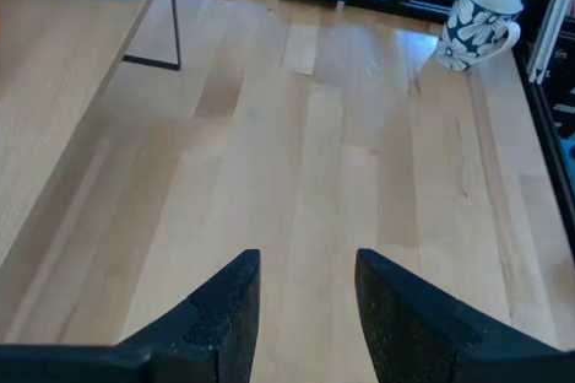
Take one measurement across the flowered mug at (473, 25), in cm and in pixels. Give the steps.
True span: about 9.5 cm
Edge pixels: (450, 14), (513, 44)
Apparent span = sqrt((513 - 450)^2 + (44 - 14)^2) = 70 px
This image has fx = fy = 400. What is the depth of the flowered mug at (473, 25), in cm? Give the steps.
Depth = focal length * true span / apparent span = 400 * 9.5 / 70 = 54.3 cm
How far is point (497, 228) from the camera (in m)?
0.46
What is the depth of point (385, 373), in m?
0.09
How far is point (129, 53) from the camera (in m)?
0.55
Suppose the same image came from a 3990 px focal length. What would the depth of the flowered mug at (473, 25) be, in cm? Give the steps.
Depth = focal length * true span / apparent span = 3990 * 9.5 / 70 = 541.5 cm
